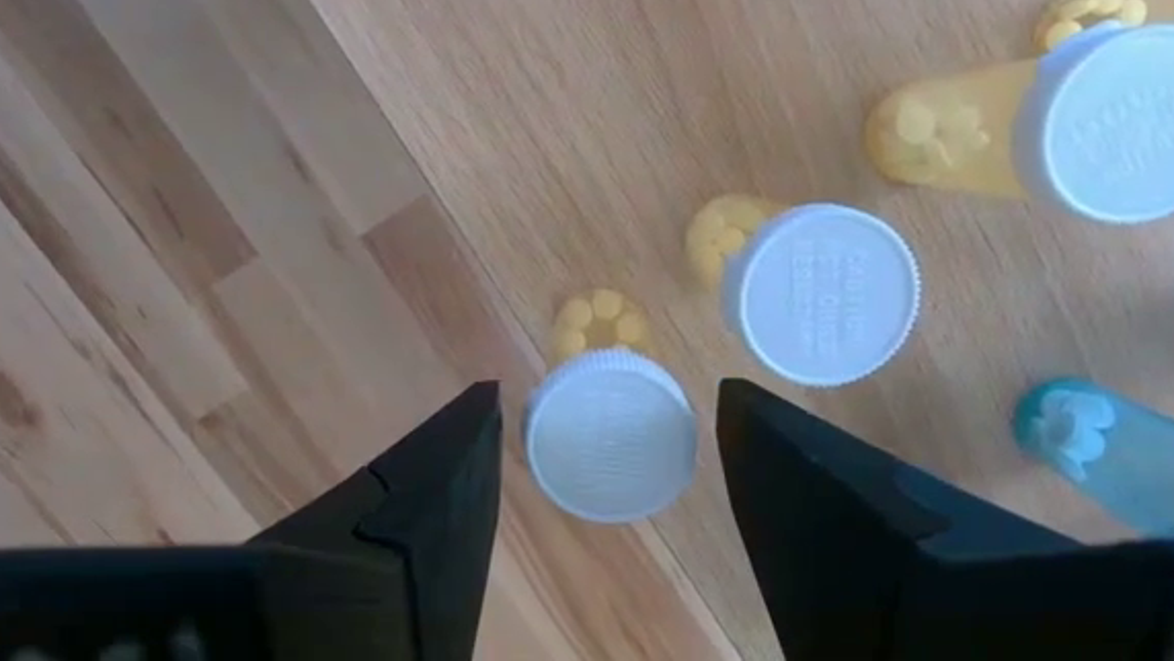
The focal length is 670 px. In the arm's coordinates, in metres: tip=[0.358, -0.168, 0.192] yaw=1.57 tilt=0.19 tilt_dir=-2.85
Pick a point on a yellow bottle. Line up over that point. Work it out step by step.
Yellow bottle: at (608, 436)
Where the gripper would land: (622, 406)
Gap right in the picture ~ -0.003 m
Gap up in the picture ~ -0.001 m
Picture right, in the arm's axes = (cos(yaw), sin(yaw)) = (cos(1.57), sin(1.57)) = (0.001, 1.000)
Picture up, in the arm's axes = (-sin(yaw), cos(yaw)) = (-1.000, 0.001)
Move = gap right * picture right + gap up * picture up = -0.003 * (0.001, 1.000) + (-0.001) * (-1.000, 0.001) = (0.001, -0.003) m
Target = tip + move = (0.358, -0.168) + (0.001, -0.003) = (0.359, -0.171) m
Length of the move = sqrt(0.001**2 + (-0.003)**2) = 0.003 m
Lined up before the move (within 0.02 m)? 0.003 < 0.02, so yes
